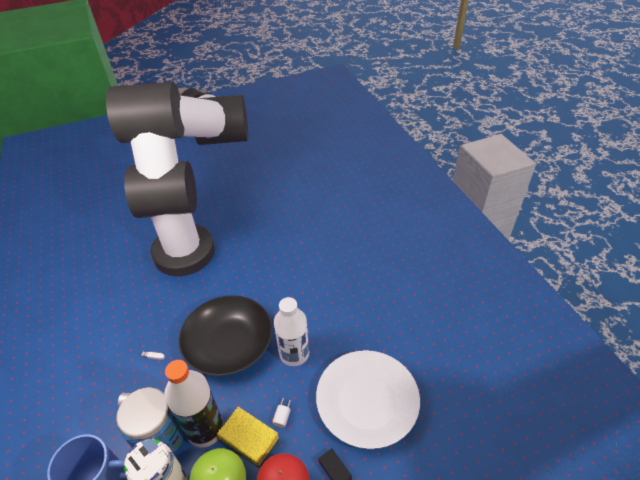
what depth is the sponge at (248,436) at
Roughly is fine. 785 mm
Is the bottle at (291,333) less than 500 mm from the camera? nope
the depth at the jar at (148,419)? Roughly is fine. 732 mm
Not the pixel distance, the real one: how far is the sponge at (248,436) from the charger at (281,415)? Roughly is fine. 65 mm
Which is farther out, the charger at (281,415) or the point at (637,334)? the point at (637,334)
